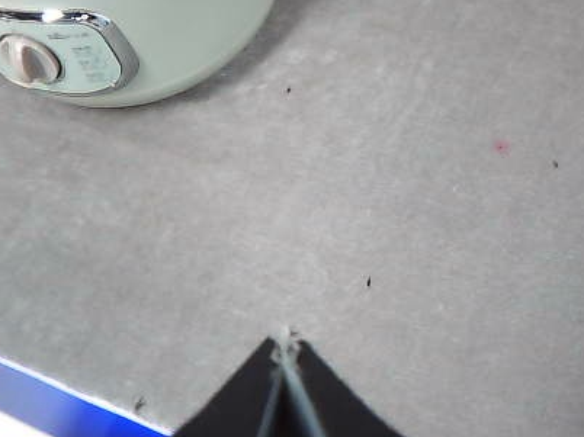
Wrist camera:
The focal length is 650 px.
Question: Camera distance of the pot at [106, 18]?
a: 39.9 cm b: 18.8 cm
Answer: a

Question: Depth of the spot at [266, 100] from the viewer?
a: 48.7 cm b: 22.7 cm
Answer: a

Question: Given 27 cm, is the spot at [413, 164] nearer the camera than that?
a: No b: Yes
Answer: a

Question: Now find how far the spot at [111, 391] is from the pot at [106, 18].
a: 22.9 cm b: 35.5 cm c: 14.8 cm
Answer: a

Question: Tell me: the spot at [221, 151] or the spot at [163, 402], which is nearer the camera?
a: the spot at [163, 402] b: the spot at [221, 151]
Answer: a

Question: Where along the depth axis is the spot at [549, 164], counting from the camera?
a: 135.4 cm b: 43.3 cm c: 76.6 cm d: 24.5 cm
Answer: b

